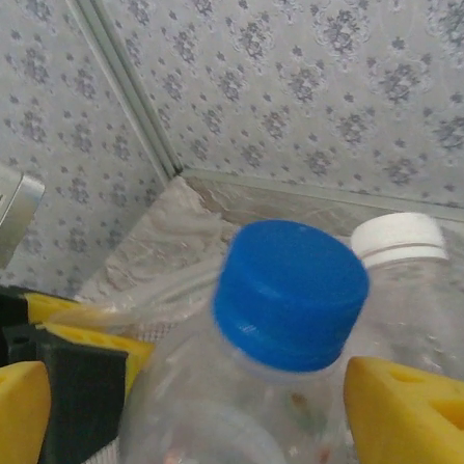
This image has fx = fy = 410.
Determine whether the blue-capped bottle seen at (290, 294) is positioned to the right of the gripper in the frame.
Yep.
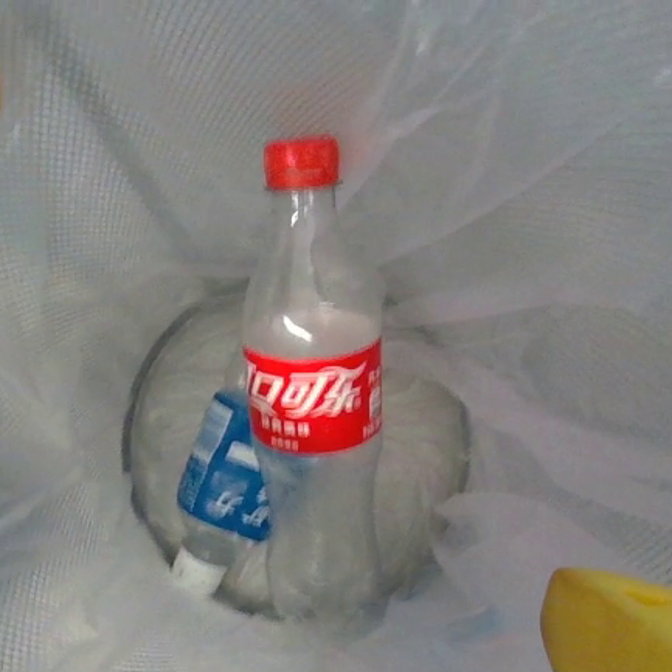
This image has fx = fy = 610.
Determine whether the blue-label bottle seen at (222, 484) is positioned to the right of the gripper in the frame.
Nope.
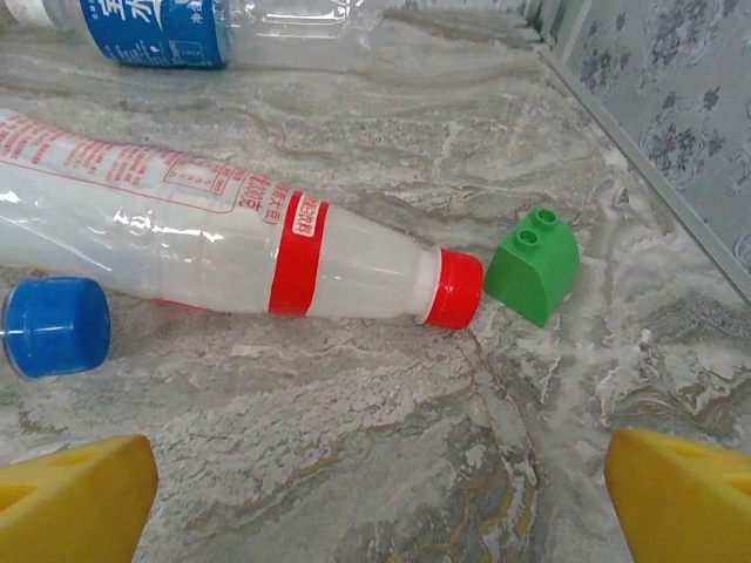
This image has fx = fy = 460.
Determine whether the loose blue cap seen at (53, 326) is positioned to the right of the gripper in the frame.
Nope.
